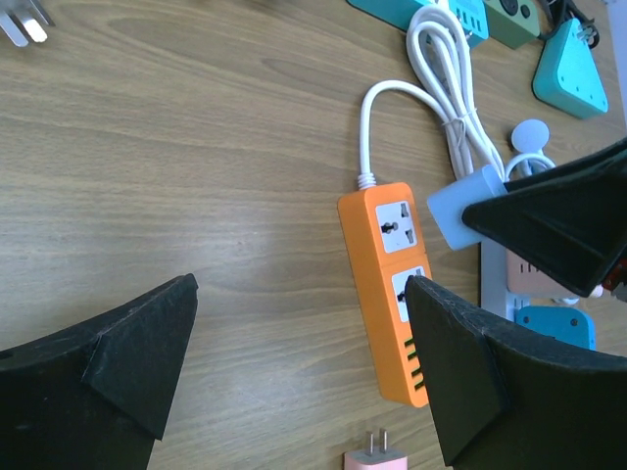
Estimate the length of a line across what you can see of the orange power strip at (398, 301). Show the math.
Physical size: about 15.6 cm
Edge pixels: (372, 187), (422, 405)
Size in pixels = sqrt((422 - 372)^2 + (405 - 187)^2) = 224 px
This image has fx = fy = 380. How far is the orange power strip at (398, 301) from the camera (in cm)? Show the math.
Distance = focal length * physical size / size in pixels = 380 * 15.6 / 224 = 26.5 cm
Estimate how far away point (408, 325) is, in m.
0.268
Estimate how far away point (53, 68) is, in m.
0.196
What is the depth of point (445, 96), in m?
0.338
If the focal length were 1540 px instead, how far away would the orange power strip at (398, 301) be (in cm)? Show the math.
Distance = focal length * physical size / size in pixels = 1540 * 15.6 / 224 = 107.2 cm
